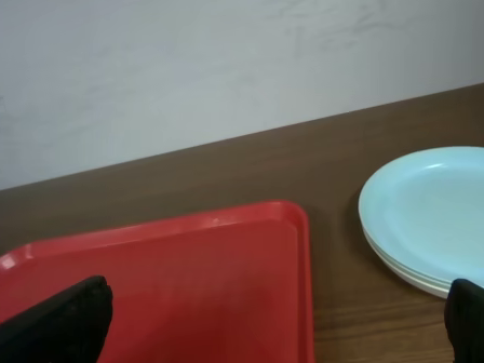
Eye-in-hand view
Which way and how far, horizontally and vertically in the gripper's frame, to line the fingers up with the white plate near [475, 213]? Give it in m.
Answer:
Right by 0.185 m, down by 0.103 m
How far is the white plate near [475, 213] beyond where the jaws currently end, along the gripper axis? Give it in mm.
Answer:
208 mm
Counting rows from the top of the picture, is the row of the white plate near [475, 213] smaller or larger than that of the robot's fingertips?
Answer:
Smaller
